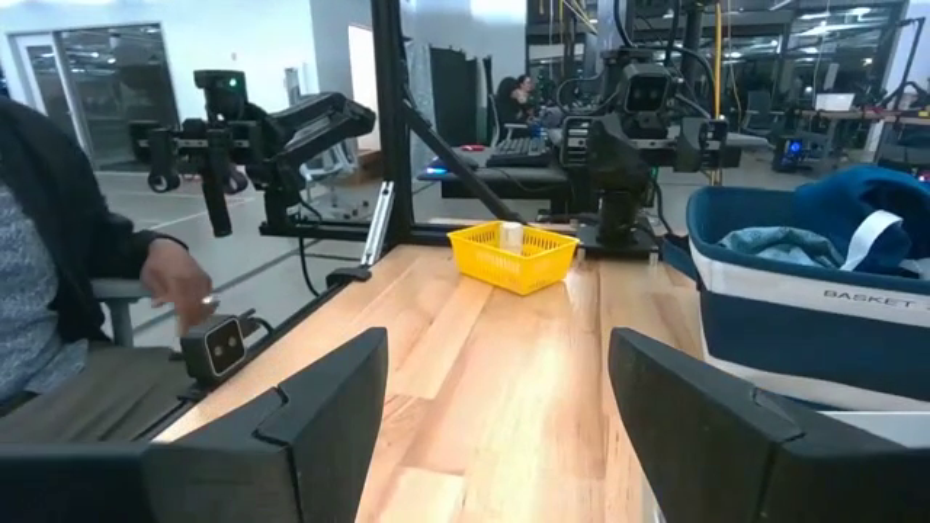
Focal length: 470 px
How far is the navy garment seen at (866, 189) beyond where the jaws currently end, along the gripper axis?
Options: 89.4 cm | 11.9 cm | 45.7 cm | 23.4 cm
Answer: 23.4 cm
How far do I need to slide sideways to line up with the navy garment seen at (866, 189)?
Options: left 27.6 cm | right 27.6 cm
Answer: right 27.6 cm
